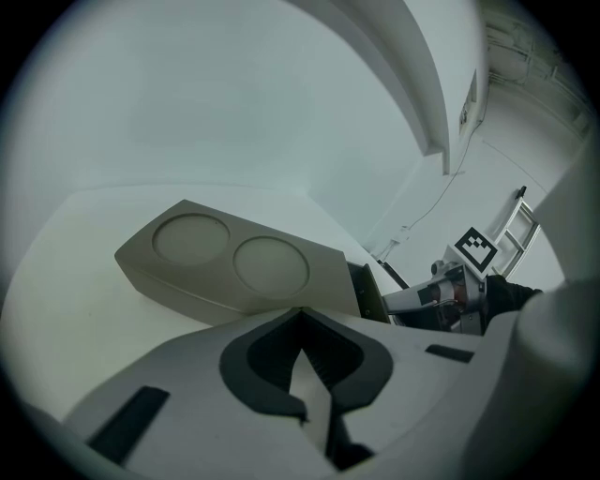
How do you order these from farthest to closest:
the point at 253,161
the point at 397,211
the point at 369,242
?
the point at 369,242, the point at 397,211, the point at 253,161

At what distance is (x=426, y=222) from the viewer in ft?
4.499

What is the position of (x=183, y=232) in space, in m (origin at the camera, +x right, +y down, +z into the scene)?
(-0.129, -0.008, 0.129)

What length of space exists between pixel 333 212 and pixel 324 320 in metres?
0.733

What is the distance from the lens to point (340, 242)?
0.375 meters

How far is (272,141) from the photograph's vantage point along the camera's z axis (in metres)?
0.362

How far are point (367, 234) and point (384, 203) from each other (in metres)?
0.373

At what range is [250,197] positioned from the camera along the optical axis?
1.228 ft

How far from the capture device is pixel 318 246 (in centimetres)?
19.5

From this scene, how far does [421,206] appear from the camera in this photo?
126.6 cm

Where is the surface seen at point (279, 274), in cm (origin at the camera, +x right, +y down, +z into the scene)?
(-2.1, 3.5, 13.9)

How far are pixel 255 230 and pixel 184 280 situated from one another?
96 mm

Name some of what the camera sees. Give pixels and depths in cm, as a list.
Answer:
- drawer [367,291]: 18.8 cm
- box [234,266]: 12.2 cm

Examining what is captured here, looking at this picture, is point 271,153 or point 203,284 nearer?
point 203,284

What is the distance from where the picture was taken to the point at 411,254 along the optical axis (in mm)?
1596

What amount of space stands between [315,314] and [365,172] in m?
0.770

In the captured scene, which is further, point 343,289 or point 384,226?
point 384,226

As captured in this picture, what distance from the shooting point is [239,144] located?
326 millimetres
